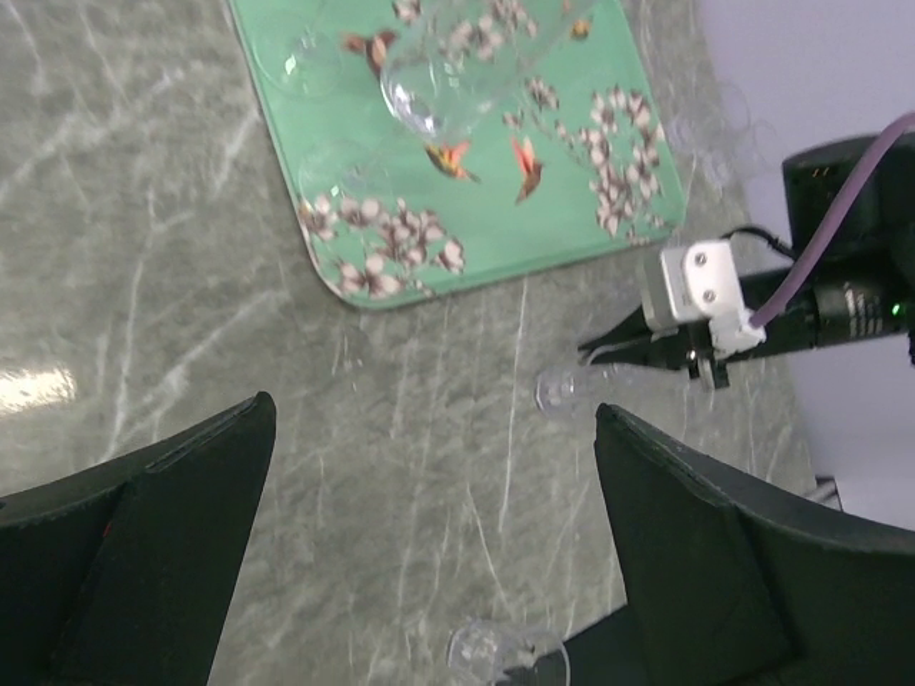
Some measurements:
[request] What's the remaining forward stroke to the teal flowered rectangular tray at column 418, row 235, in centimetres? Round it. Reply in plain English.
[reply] To be level with the teal flowered rectangular tray at column 418, row 235, the gripper must still advance 27 centimetres.
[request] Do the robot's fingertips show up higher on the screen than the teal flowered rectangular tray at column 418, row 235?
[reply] No.
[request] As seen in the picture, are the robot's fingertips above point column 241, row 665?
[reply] Yes.
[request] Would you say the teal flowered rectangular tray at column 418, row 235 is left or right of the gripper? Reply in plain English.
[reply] For alignment with the teal flowered rectangular tray at column 418, row 235, the direction of travel is left.
